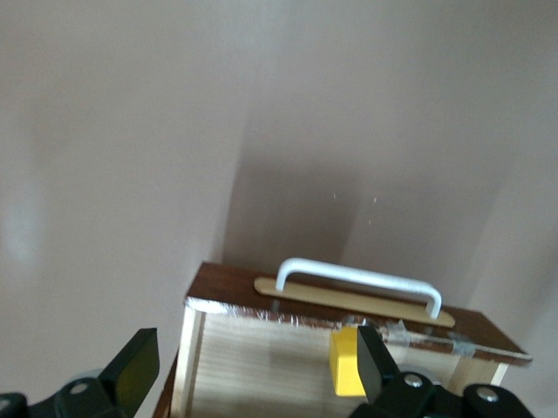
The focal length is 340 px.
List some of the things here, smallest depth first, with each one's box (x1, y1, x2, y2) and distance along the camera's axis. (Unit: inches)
yellow block: [329, 327, 365, 396], 13.0 in
wooden drawer box: [153, 263, 532, 418], 14.9 in

